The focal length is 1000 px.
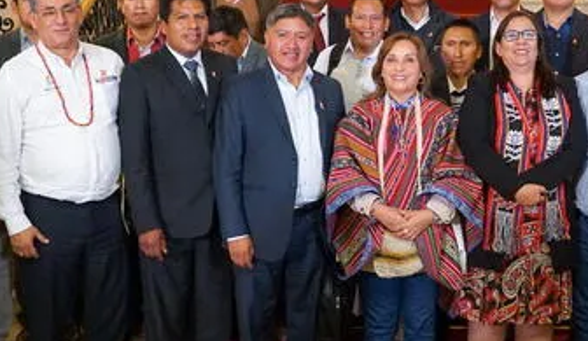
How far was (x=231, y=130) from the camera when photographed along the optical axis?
3.92 meters

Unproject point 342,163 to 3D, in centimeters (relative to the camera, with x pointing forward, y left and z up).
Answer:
(390, -19, 3)

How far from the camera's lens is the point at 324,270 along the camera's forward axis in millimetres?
4173

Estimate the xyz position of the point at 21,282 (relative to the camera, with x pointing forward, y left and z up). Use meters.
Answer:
(4.07, 1.09, -0.45)

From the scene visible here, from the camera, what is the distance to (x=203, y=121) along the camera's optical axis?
401 centimetres

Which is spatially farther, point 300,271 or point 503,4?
point 503,4

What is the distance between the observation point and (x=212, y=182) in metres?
4.00

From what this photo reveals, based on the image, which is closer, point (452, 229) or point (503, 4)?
point (452, 229)

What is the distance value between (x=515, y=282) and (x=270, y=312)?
1.00 meters

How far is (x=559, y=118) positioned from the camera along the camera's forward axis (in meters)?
3.92

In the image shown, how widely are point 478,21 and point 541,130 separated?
151 cm

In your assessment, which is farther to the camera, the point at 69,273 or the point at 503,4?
the point at 503,4

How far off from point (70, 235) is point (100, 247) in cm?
14

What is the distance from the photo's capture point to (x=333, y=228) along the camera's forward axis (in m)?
4.11

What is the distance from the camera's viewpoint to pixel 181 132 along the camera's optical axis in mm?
3970

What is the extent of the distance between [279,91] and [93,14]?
2.95 meters

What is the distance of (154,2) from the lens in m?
4.46

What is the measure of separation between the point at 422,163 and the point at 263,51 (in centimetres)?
121

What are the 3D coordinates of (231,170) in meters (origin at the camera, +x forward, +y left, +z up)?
(3.93, 0.24, 0.00)

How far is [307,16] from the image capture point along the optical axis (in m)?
3.94

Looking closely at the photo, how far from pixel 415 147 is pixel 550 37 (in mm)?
1355
